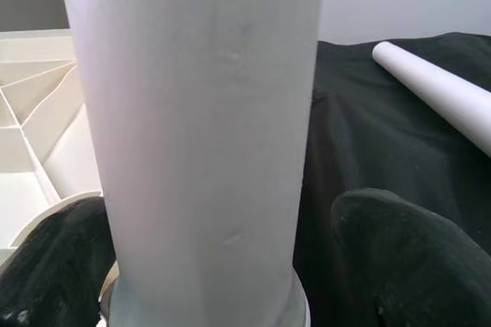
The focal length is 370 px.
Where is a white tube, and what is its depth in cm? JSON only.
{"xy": [464, 104], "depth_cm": 26.5}
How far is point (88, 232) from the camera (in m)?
0.072
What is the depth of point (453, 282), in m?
0.060
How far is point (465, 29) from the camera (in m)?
0.489
